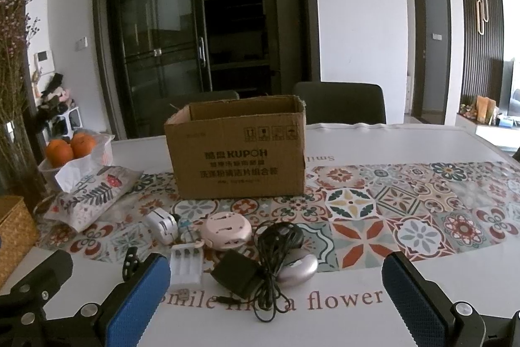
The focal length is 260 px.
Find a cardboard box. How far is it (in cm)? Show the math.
Location: (228, 148)
Edge pixels: (169, 151), (304, 144)
Size in pixels = √((304 - 169)² + (151 - 144)²) = 135 px
Actual size ≈ 21.9 cm
Distance = focal length · actual size / size in pixels = 260 · 21.9 / 135 = 42.2 cm
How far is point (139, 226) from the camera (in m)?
0.397
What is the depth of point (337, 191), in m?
0.463
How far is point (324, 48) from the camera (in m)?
1.393
